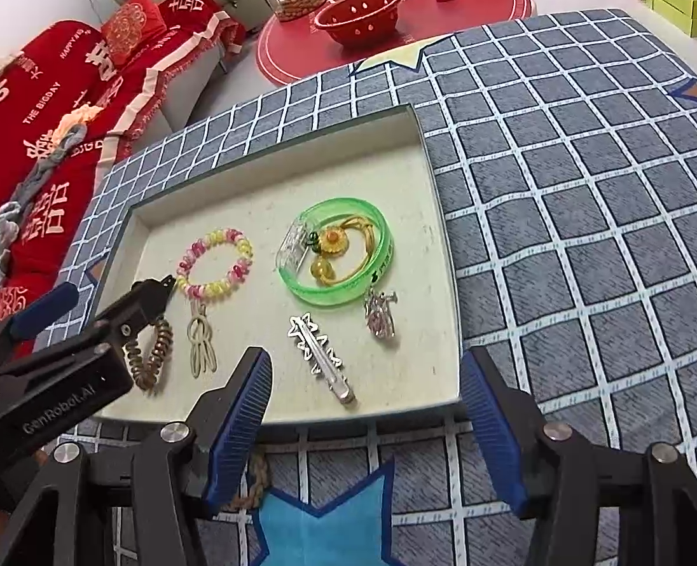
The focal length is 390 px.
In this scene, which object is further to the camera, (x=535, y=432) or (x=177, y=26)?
(x=177, y=26)

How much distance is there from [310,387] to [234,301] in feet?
0.295

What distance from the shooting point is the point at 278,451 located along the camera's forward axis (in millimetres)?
203

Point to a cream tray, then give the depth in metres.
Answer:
(273, 154), 0.298 metres

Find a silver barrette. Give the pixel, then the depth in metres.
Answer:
[324, 357], 0.211 metres

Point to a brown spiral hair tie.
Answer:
[159,351]

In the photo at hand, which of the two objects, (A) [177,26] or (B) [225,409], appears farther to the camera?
(A) [177,26]

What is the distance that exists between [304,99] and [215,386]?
0.308 meters

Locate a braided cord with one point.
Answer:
[257,478]

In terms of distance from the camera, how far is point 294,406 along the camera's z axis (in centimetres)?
21.1

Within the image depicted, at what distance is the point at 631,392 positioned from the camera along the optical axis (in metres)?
0.147

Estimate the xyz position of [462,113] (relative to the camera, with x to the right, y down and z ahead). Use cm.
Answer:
(9.1, -13.5, 28.3)

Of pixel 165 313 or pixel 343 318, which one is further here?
pixel 165 313

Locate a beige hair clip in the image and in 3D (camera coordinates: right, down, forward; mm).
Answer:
(203, 341), at (-100, 41, 256)

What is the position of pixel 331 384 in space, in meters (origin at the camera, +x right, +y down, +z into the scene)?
(-0.009, 0.053, 0.200)

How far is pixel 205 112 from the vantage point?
69.60 inches

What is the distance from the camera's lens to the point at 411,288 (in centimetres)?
22.3

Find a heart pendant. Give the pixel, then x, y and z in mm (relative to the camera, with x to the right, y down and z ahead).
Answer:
[381,316], at (18, 18, 209)

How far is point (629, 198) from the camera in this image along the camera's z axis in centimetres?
19.3

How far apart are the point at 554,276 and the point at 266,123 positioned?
1.074ft

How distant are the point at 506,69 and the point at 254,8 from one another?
231.6cm

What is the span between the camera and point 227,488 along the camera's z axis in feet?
0.243

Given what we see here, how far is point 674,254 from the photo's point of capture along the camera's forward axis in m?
0.165
